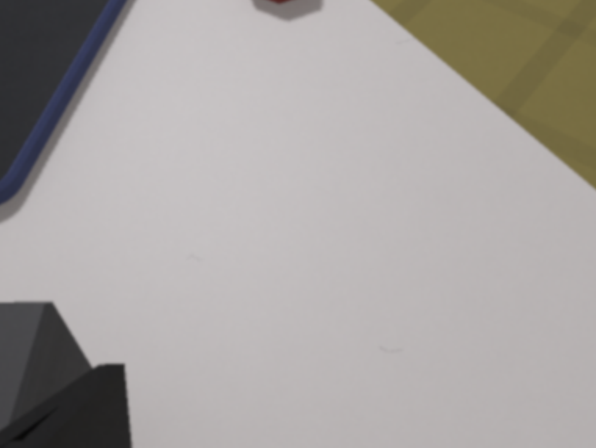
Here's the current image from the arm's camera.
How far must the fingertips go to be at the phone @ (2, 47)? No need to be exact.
0.21 meters.
